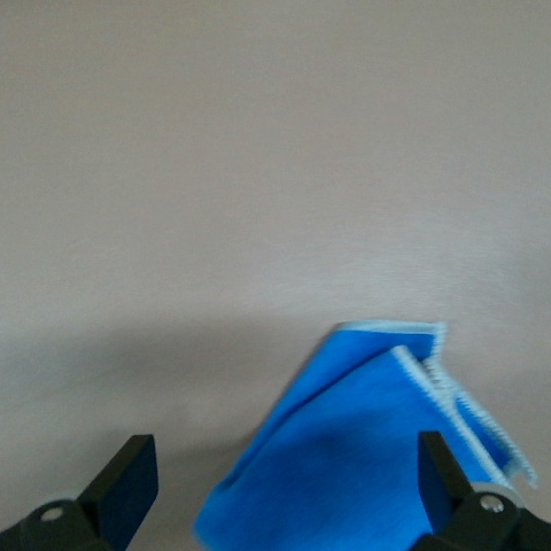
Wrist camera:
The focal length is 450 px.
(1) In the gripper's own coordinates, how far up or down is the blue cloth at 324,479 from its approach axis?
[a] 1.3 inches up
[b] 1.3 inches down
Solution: b
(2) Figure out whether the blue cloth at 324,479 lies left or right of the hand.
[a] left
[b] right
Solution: b
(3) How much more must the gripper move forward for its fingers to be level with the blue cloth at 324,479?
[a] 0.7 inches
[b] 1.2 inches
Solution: b
